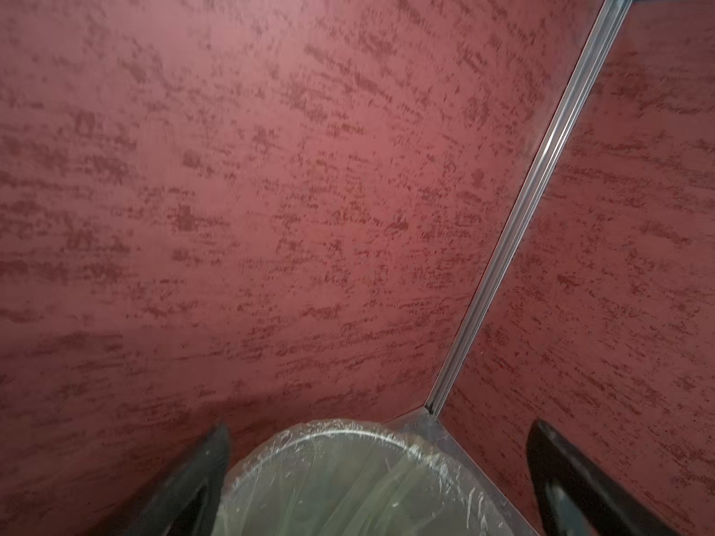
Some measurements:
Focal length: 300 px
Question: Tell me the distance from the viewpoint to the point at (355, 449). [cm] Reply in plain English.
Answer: Estimated at 33.1cm.

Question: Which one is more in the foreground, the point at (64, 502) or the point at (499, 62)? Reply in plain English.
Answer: The point at (64, 502) is closer to the camera.

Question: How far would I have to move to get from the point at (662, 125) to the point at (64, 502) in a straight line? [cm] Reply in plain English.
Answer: My estimate is 98.8cm.

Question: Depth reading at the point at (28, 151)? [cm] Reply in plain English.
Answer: It's 22.5cm away.

